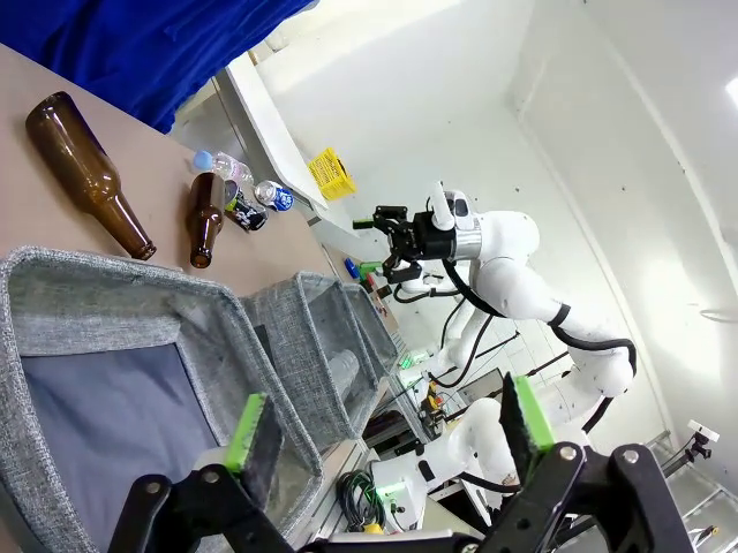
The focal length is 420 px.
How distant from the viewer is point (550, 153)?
3.110m

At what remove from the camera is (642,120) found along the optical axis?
179.7 centimetres

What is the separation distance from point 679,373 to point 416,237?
123.27 inches

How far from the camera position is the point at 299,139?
237.9 centimetres

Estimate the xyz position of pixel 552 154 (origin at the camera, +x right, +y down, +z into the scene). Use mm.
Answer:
(1490, -1047, 3064)

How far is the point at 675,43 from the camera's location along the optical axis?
1.253m

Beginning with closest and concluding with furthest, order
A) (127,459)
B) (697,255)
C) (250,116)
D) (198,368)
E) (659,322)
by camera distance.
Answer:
(127,459) → (198,368) → (250,116) → (697,255) → (659,322)

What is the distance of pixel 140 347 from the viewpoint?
1.096ft

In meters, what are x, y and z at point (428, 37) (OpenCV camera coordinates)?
(0.317, -1.327, 1.967)

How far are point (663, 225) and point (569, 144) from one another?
3.215 feet

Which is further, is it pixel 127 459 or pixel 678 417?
pixel 678 417

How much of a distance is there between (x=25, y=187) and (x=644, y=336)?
12.634ft

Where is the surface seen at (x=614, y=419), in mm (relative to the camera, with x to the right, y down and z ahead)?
(2199, 1226, 3174)

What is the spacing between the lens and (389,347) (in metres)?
1.078

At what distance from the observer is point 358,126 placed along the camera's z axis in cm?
258.1

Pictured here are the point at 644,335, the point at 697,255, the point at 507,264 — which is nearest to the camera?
the point at 507,264

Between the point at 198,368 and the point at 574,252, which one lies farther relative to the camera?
the point at 574,252

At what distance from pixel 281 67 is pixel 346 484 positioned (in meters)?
1.880

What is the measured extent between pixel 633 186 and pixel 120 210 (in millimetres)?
2717

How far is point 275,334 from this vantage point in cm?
46.8

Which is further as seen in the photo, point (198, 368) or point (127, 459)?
point (198, 368)

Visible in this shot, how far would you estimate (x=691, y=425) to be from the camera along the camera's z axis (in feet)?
1.841

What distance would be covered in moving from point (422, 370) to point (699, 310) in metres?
1.843
